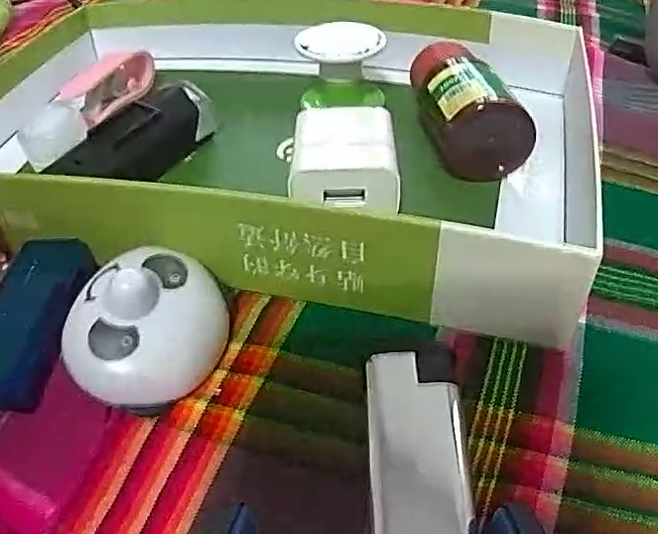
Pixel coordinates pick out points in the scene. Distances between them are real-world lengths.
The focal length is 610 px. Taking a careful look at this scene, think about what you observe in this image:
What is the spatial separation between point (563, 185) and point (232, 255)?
11.7 cm

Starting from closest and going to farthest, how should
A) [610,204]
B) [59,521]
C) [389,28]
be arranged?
[59,521] → [610,204] → [389,28]

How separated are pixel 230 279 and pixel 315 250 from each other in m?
0.030

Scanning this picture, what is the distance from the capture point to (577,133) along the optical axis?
197mm

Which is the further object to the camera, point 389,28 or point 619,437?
point 389,28

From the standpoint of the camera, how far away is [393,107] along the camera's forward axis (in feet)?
0.798

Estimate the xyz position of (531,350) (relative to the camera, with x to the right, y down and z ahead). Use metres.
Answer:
(0.053, 0.021, 0.153)

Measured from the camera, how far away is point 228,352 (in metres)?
0.158

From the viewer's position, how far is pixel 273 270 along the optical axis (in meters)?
0.162

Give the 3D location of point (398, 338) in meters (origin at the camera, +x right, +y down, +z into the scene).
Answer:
(0.018, 0.019, 0.158)

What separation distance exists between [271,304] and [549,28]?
16.6cm

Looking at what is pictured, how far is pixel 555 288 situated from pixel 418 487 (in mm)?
58

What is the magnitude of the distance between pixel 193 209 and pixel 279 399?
53 millimetres

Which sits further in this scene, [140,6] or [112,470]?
[140,6]

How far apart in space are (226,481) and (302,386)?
0.101 feet

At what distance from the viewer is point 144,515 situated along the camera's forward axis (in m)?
0.126

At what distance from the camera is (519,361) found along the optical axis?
150 mm

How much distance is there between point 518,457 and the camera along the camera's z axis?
0.430 feet

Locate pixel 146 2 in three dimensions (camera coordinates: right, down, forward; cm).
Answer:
(-9.1, -13.4, 27.6)

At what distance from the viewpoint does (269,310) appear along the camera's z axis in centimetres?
16.7

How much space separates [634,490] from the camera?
121mm

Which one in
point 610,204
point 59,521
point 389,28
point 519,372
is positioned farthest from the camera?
point 389,28

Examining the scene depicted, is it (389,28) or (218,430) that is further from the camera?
(389,28)
